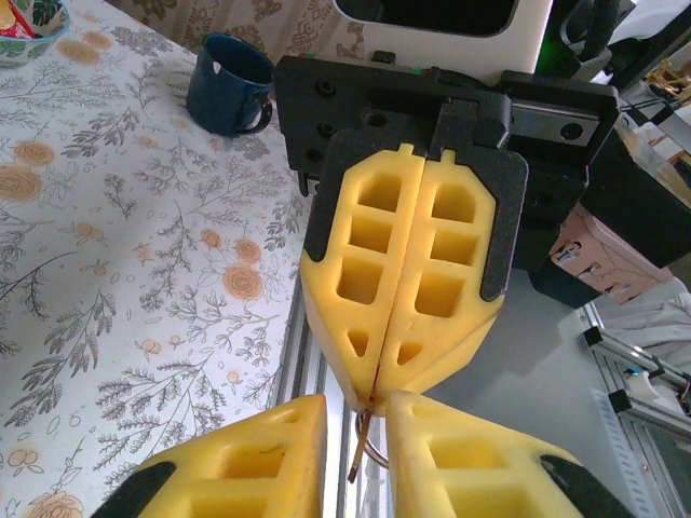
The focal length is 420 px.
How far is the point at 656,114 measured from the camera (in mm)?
645

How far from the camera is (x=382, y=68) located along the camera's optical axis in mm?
122

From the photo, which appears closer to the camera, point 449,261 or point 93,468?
point 449,261

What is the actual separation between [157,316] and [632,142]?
71.5 centimetres

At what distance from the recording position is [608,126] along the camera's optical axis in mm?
122

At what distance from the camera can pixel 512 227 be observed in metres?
0.101

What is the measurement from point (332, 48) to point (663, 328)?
122.3 cm

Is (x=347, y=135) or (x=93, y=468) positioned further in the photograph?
(x=93, y=468)

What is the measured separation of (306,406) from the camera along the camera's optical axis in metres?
0.085

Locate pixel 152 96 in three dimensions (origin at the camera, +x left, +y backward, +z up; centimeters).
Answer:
(23.1, -49.0, 19.2)

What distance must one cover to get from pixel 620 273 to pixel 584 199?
13.9 cm

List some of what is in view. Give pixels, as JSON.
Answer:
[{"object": "thin brass-coloured key", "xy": [358, 455]}]

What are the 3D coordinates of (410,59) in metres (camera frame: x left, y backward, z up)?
(-0.019, -0.129, 0.061)

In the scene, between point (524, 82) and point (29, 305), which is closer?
point (524, 82)

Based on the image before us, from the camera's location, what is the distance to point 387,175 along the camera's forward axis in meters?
0.108

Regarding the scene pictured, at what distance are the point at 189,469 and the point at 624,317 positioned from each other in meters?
1.528

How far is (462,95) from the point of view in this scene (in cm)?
11.6

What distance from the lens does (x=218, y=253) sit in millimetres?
409
